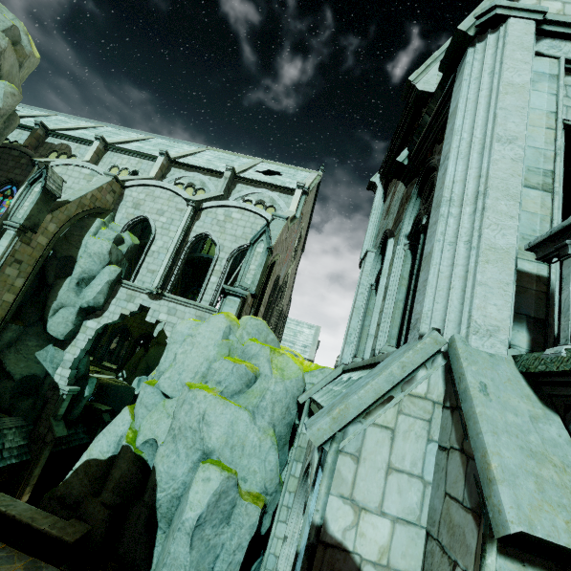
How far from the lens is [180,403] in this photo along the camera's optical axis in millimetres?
9976

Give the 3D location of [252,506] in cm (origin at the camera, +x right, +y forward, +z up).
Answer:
(-88, 822, -585)

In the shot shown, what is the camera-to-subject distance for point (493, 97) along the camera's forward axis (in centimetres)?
437

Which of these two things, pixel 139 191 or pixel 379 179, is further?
pixel 139 191

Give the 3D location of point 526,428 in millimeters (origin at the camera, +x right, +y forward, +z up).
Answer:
(1961, 2568, -1165)

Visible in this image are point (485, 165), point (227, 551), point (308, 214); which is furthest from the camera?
point (308, 214)

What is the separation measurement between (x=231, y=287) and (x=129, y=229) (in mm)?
11206

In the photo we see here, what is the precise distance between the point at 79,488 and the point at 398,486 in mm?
11735

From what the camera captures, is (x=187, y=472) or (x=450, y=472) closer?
(x=450, y=472)

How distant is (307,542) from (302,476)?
470 centimetres

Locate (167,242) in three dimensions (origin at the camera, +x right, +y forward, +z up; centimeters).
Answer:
(-761, 1949, 280)

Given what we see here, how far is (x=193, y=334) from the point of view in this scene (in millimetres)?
12076

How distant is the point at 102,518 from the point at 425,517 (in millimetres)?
10624

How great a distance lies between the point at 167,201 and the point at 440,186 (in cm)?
1940

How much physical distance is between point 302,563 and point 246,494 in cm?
656

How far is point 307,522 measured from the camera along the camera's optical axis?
3.48 meters

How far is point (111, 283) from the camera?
17735 mm

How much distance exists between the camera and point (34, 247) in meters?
15.7

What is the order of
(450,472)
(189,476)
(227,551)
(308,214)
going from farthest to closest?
(308,214)
(189,476)
(227,551)
(450,472)

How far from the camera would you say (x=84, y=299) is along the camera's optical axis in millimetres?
17345

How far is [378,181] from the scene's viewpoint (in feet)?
44.3

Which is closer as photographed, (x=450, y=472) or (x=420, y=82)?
(x=450, y=472)

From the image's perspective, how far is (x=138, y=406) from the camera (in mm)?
11290
